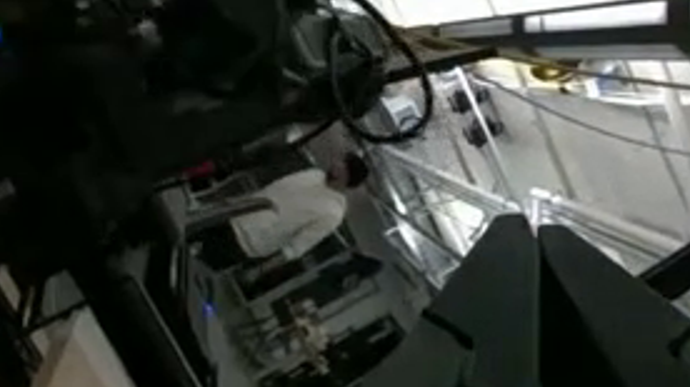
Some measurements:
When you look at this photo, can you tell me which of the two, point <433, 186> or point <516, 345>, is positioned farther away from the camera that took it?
point <433, 186>

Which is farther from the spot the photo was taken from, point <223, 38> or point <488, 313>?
point <223, 38>

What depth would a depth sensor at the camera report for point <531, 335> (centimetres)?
7.3

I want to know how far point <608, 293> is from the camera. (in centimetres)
8.0

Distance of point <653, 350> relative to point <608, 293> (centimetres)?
1.3

